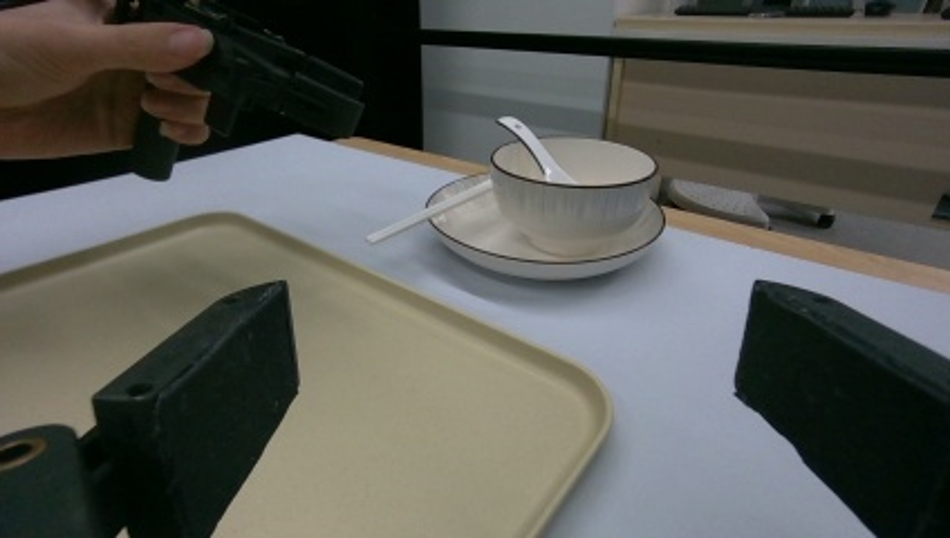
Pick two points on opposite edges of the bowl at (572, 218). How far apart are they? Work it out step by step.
Actual size ≈ 9.9 cm
Edge pixels: (496, 196), (648, 196)
Apparent size = 648 − 496 = 152 px
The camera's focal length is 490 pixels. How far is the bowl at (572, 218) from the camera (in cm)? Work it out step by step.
Distance from the camera = focal length × actual size ÷ apparent size = 490 × 9.9 ÷ 152 = 31.9 cm
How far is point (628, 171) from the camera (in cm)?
35.7
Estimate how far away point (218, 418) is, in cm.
6.7
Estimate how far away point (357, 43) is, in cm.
130.6
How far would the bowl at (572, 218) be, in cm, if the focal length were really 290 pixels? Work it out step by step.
Distance from the camera = focal length × actual size ÷ apparent size = 290 × 9.9 ÷ 152 = 18.9 cm
